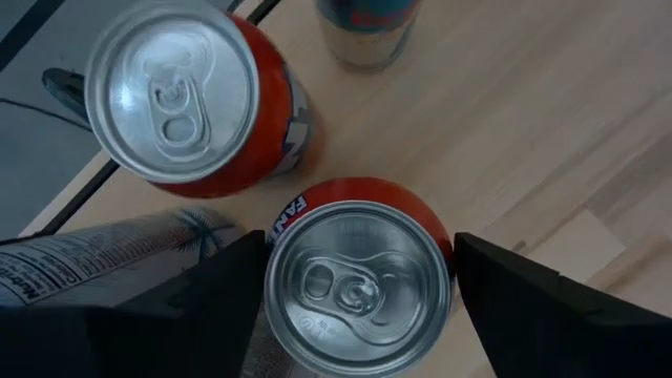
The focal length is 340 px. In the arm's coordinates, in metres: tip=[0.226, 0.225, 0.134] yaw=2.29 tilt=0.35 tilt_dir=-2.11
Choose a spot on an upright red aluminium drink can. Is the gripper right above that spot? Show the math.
Upright red aluminium drink can: pixel (357, 286)
Where the gripper would land: (369, 251)
Error right in the image ≈ -0.003 m
Error up in the image ≈ -0.005 m
Image right, in the arm's axes = (cos(yaw), sin(yaw)) = (cos(2.29), sin(2.29)) = (-0.659, 0.752)
Image up, in the arm's axes = (-sin(yaw), cos(yaw)) = (-0.752, -0.659)
Move = error right × image right + error up × image up = -0.003 × (-0.659, 0.752) + (-0.005) × (-0.752, -0.659) = (0.006, 0.001) m
Goal = tip + move = (0.226, 0.225) + (0.006, 0.001) = (0.232, 0.226) m
Distance to move = √(0.006² + 0.001²) = 0.006 m
Lined up (within 0.02 m)? 0.006 < 0.02, so yes
